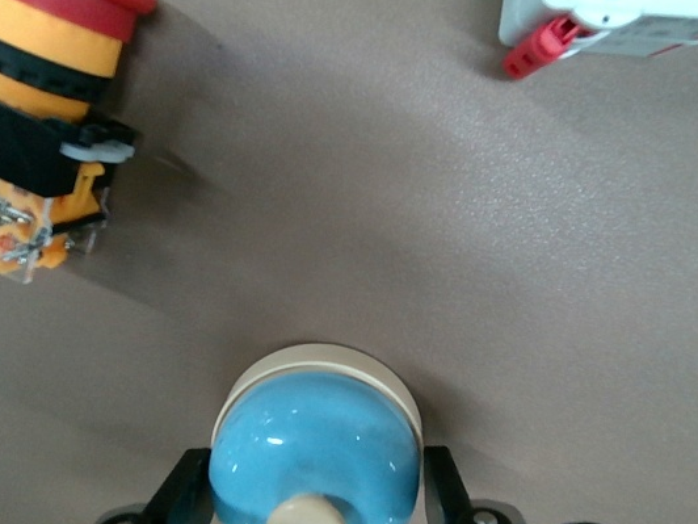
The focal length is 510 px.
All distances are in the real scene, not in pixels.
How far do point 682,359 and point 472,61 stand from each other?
0.350ft

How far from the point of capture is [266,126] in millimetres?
141

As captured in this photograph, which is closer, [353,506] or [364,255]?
[353,506]

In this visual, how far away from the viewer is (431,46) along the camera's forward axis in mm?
136

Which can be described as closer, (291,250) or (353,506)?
(353,506)

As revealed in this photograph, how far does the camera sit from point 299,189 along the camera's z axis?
0.474ft

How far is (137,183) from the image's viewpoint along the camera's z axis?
0.479 feet

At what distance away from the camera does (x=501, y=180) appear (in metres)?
0.14

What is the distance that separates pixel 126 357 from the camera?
0.513 feet

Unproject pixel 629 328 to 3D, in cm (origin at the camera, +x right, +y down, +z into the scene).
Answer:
(8.3, 2.0, 14.8)

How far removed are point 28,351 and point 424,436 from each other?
0.13 metres

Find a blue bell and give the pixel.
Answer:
(315, 472)

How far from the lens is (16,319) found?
0.16m

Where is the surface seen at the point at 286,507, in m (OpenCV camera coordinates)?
(-0.015, 0.058, 0.117)

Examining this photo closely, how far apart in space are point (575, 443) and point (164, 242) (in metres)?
0.14

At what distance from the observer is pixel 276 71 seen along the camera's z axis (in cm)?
13.9

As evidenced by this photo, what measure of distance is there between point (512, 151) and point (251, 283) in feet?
0.27
